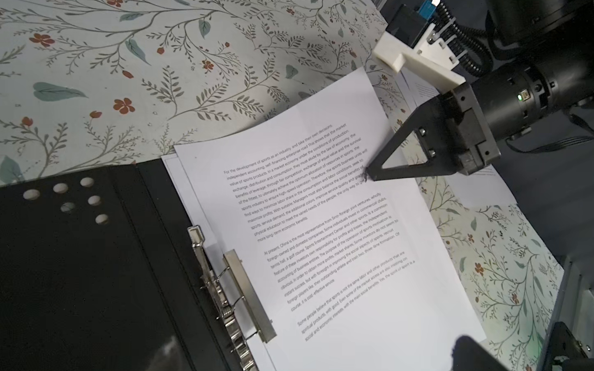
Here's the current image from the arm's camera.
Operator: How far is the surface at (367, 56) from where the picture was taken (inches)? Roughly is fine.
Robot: 21 inches.
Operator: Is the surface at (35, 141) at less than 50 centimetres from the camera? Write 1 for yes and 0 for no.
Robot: 1
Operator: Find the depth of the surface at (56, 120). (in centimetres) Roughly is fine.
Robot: Close to 23 centimetres.
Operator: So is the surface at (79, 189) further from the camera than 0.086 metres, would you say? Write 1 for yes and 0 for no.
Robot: 1
